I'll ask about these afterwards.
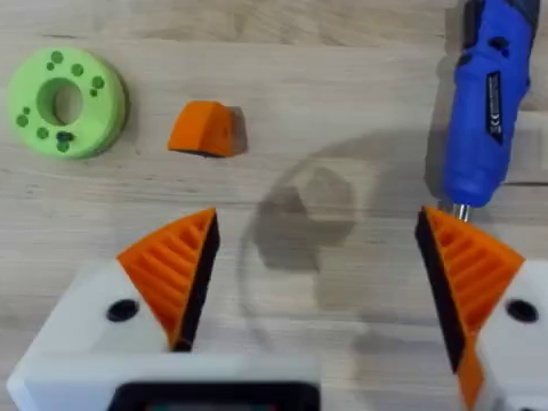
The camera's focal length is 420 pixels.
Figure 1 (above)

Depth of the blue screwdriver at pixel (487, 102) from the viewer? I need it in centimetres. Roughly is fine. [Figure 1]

28

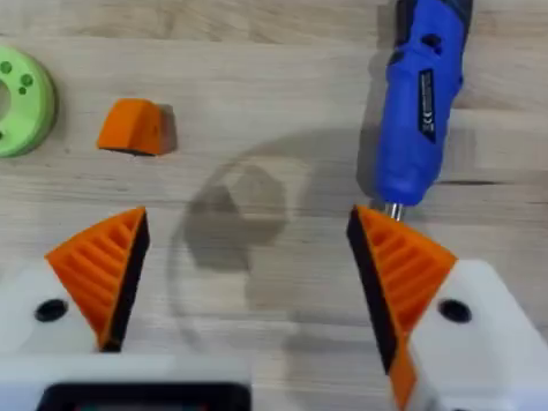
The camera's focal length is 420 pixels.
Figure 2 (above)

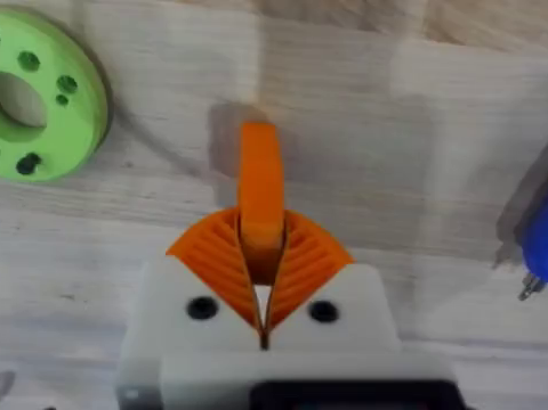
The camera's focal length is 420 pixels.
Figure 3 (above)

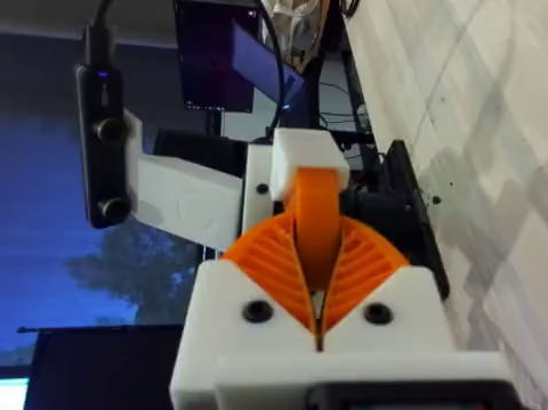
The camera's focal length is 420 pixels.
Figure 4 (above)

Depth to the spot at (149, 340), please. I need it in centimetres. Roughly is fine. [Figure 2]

35

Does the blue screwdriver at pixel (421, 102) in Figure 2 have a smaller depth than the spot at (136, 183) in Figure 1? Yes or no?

Yes

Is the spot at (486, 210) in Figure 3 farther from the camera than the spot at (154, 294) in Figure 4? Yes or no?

No

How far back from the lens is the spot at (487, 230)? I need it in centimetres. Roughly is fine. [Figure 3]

29

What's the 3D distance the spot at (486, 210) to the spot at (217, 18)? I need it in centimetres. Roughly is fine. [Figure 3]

20

